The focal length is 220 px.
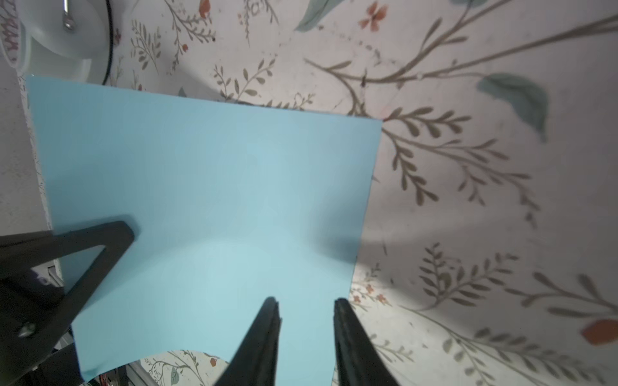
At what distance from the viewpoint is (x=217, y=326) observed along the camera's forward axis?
0.552 feet

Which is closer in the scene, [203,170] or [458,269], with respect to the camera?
[458,269]

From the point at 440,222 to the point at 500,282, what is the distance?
29 millimetres

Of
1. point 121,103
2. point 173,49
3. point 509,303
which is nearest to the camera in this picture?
point 509,303

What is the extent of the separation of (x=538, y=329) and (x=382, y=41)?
0.121m

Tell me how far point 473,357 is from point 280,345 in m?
0.110

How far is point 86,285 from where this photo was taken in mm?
137

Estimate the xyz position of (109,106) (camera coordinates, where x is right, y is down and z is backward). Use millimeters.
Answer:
(-117, -45, -127)

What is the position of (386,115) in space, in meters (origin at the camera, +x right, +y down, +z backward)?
(0.034, -0.030, -0.095)

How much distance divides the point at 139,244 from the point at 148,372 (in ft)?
0.842

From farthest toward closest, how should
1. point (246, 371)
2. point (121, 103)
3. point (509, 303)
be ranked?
point (121, 103)
point (509, 303)
point (246, 371)

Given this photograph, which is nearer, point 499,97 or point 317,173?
point 499,97

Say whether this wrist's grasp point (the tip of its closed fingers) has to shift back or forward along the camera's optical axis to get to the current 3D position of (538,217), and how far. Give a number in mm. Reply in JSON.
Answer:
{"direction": "back", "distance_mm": 19}

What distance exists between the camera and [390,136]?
0.096 metres

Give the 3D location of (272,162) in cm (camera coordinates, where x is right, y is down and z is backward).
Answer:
(-2.1, -1.4, -12.6)

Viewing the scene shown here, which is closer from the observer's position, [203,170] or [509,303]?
[509,303]

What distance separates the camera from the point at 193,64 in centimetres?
15.4

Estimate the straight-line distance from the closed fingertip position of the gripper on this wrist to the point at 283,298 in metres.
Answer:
0.049

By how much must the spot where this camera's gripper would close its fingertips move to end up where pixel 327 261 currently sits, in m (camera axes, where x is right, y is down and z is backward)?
(0.012, -0.012, -0.026)

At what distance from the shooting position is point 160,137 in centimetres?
13.5

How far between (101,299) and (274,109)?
0.176 metres

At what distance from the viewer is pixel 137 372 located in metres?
0.308

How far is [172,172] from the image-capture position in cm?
14.0

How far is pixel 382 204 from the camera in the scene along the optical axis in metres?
0.102

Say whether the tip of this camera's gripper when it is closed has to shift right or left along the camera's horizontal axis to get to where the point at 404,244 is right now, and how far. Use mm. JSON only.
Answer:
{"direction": "right", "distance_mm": 45}

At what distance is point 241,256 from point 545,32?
168 millimetres

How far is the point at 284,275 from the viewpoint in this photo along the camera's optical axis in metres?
0.135
